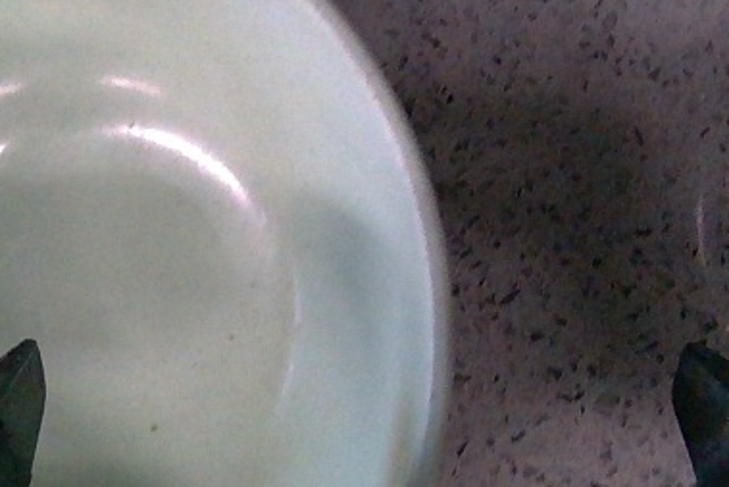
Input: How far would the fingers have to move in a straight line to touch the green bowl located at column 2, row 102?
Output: roughly 9.2 cm
